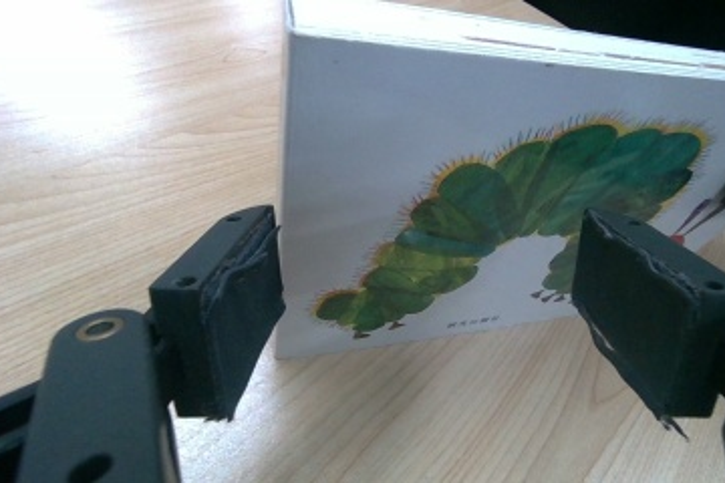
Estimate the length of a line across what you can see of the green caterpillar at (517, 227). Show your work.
True span ≈ 12.2 cm
Opposite edges: (325, 294), (689, 169)
Span in the image = √((689 - 325)² + (294 - 169)²) = 385 px
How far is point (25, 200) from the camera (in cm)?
18.2
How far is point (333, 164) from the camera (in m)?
0.09
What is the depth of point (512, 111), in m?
0.09
